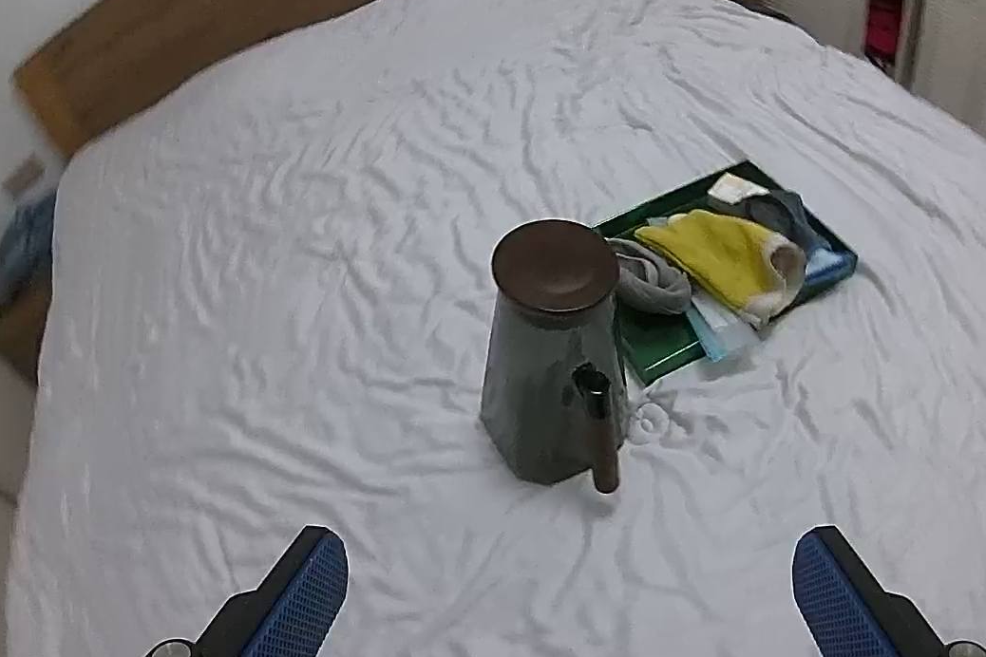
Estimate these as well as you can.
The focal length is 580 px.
direction to move the brown lid at [547, 266] to reach the mustard-yellow terry towel at [742, 262], left or right: right
the brown lid at [547, 266] is the destination; in depth from the camera, the green tray at [657, 344] goes closer
toward the mustard-yellow terry towel at [742, 262], the camera-relative depth direction for the brown lid at [547, 266]: farther
To bring the green tray at [657, 344] to the horizontal middle of the image, push it to the left.
